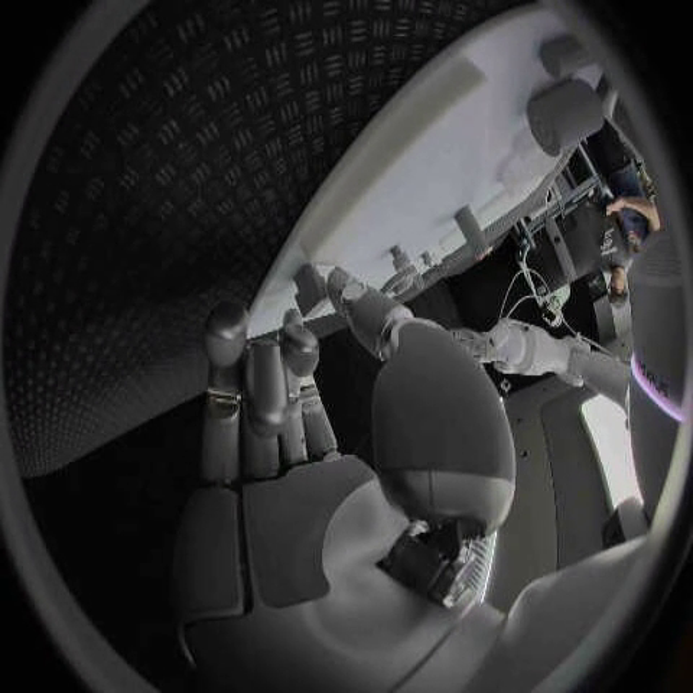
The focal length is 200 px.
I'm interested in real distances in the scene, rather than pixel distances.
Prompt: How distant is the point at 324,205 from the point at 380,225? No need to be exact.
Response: 4 cm.

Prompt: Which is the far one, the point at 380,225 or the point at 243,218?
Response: The point at 380,225.

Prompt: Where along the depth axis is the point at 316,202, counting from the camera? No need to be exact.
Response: 8 cm.

